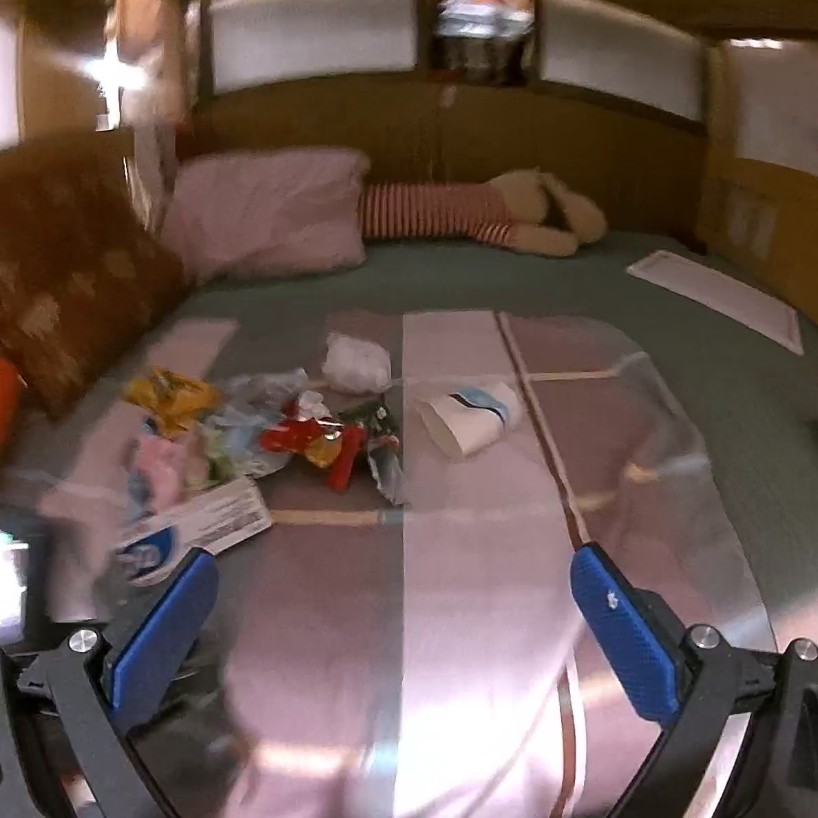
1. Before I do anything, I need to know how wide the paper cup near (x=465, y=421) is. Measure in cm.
9.5
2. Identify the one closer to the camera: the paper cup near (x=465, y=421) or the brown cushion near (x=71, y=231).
paper cup
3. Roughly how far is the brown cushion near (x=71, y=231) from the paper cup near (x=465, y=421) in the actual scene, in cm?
70.4
